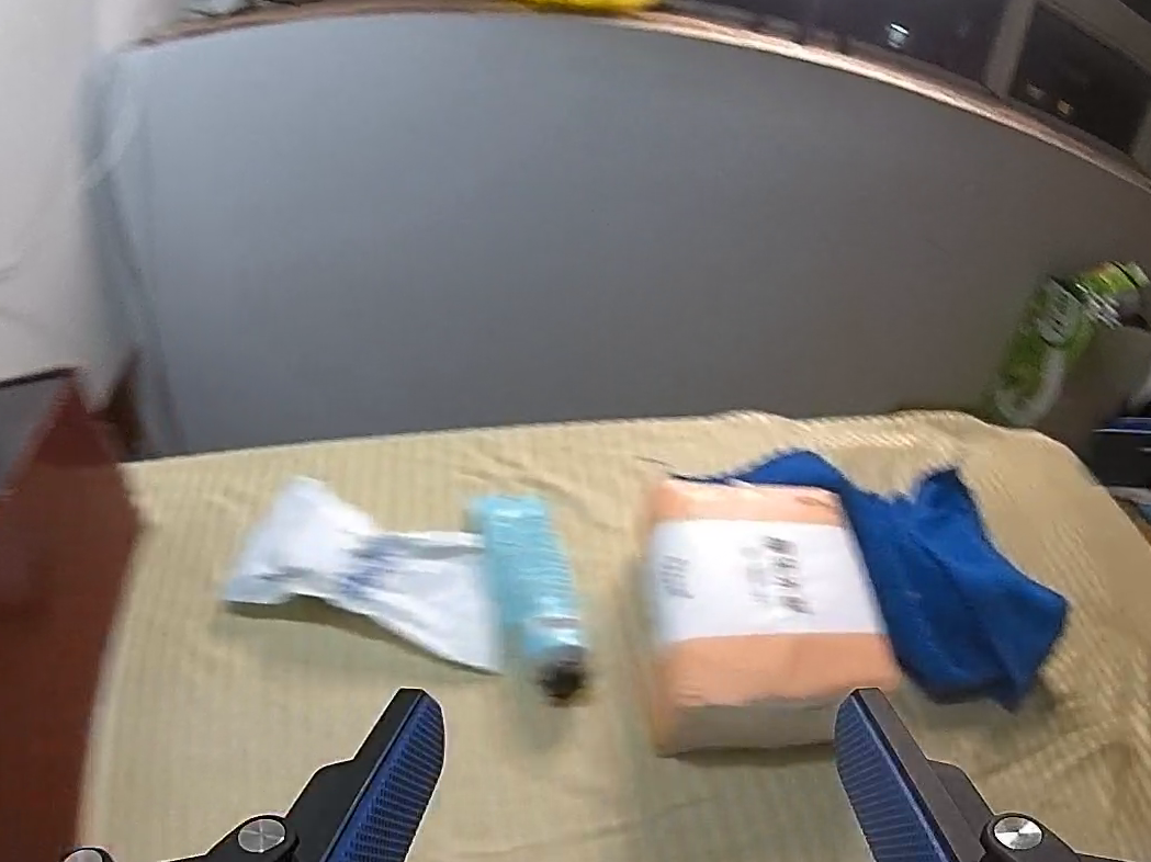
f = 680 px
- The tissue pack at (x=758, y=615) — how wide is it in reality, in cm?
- 8.8 cm
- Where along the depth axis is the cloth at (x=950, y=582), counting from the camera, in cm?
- 26.9 cm
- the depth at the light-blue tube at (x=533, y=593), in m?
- 0.262 m
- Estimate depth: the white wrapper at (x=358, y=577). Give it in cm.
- 25.7 cm
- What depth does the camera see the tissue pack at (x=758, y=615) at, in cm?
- 23.5 cm
